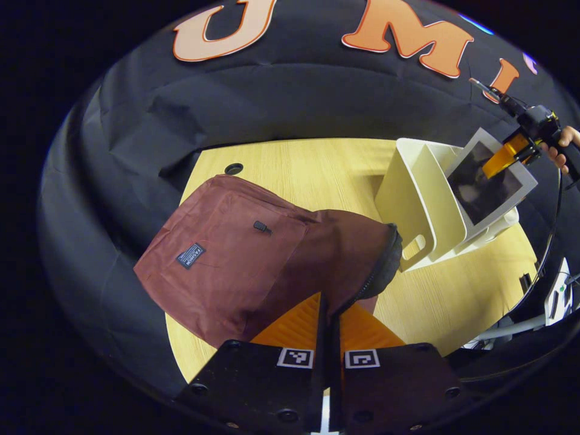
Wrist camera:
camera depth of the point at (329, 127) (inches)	21.8
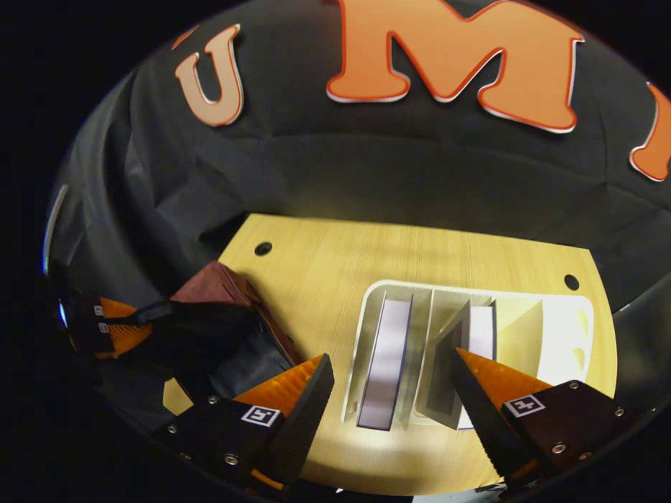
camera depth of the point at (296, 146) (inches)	15.7
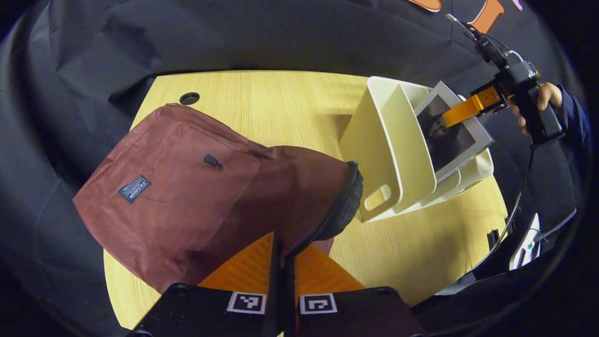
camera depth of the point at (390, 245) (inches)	15.1
